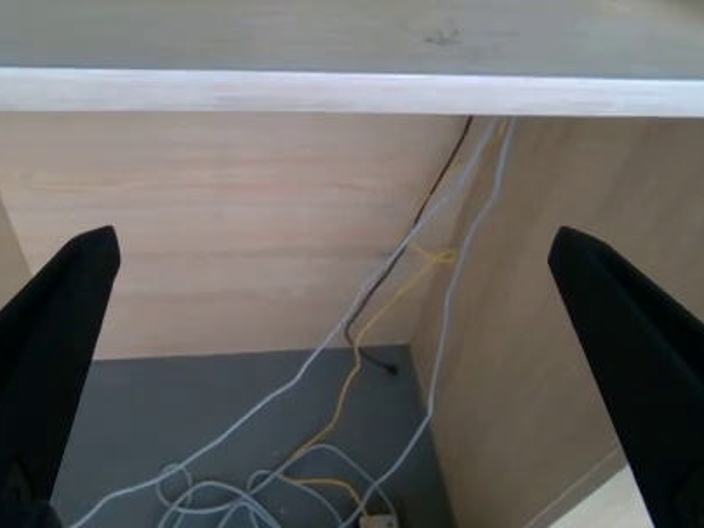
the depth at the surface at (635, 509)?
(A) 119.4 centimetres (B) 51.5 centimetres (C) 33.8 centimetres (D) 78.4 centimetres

(D)

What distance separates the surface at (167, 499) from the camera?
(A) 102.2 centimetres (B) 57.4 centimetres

(A)

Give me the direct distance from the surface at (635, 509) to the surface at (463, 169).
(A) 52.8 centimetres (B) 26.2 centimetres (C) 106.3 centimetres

(A)

